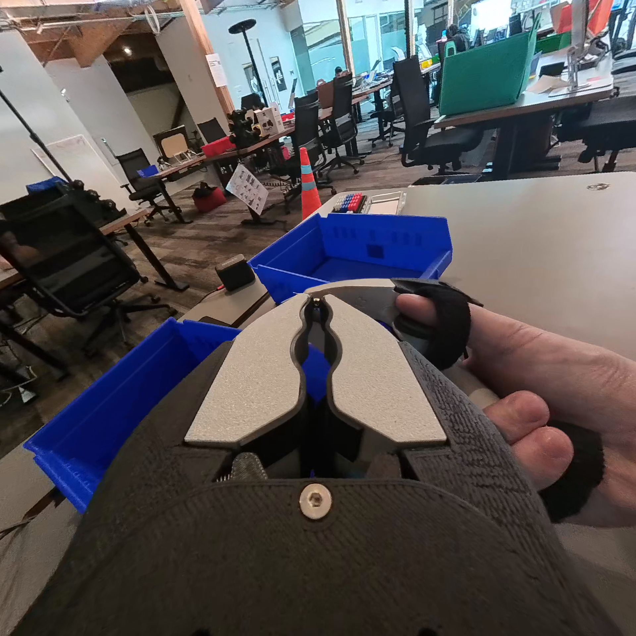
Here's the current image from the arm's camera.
What's the distance to the spot at pixel (598, 58) from the camera position?
[a] 2.73 m
[b] 1.68 m
[c] 1.03 m
[d] 4.43 m
Answer: [b] 1.68 m
When you look at this photo, can you tell me which of the two, the spot at pixel (49, 112) or the spot at pixel (482, 420), is positioned farther away from the camera that took it?
[a] the spot at pixel (482, 420)
[b] the spot at pixel (49, 112)
Answer: [b] the spot at pixel (49, 112)
What's the camera depth reading for the spot at pixel (556, 21)?
[a] 1.34 m
[b] 5.17 m
[c] 2.63 m
Answer: [c] 2.63 m
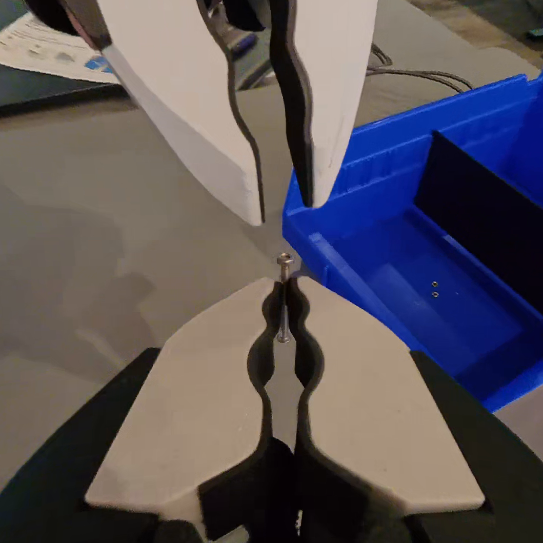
What's the distance to the spot at pixel (403, 224) from the camera position?
[a] 0.70 m
[b] 0.40 m
Answer: [b] 0.40 m
When you look at this photo, can you tell me which of the two, the spot at pixel (190, 416) or the spot at pixel (445, 143), is positioned farther away from the camera that took it?
[a] the spot at pixel (190, 416)
[b] the spot at pixel (445, 143)
Answer: [b] the spot at pixel (445, 143)
What's the camera depth reading for the spot at pixel (473, 79)?
[a] 2.11 m
[b] 0.91 m
[c] 0.60 m
[d] 1.39 m
Answer: [c] 0.60 m
